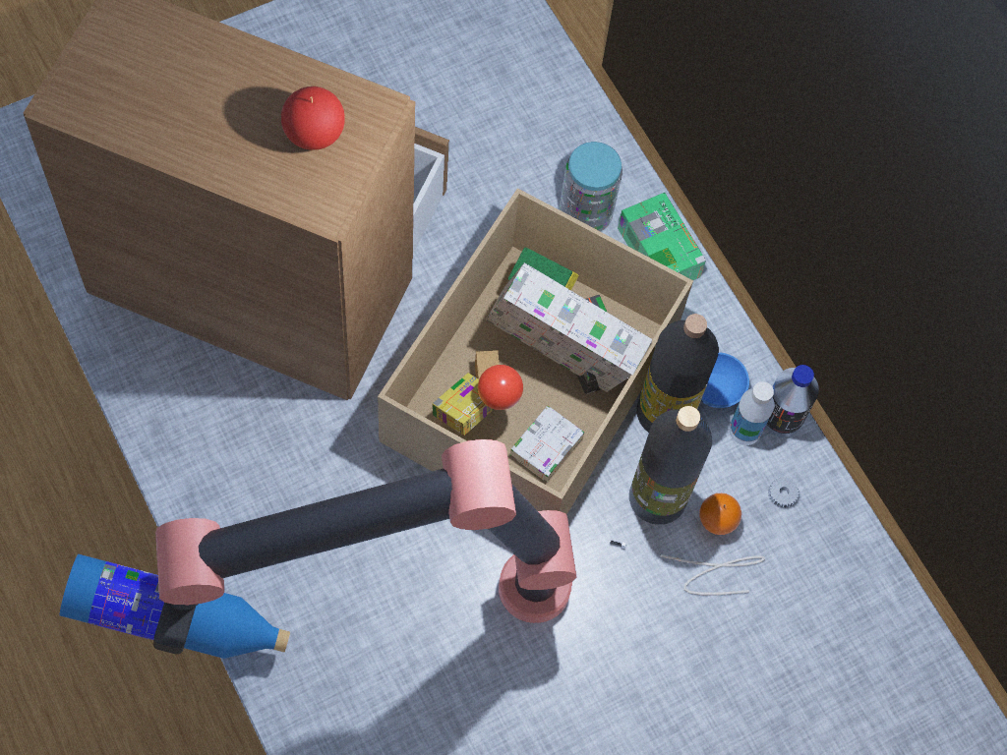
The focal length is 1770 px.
Give me the depth of the bottle near <752, 414>.
=> 2.60 m
Tell me how far it is between the spot at <550, 285> and the bottle near <752, 414>.
=> 0.36 m
Is the ball near <500, 387> more distant from the camera than 1 m?
=> yes
Estimate the true distance between the ball near <500, 387> and the gear near <787, 487>.
=> 0.47 m
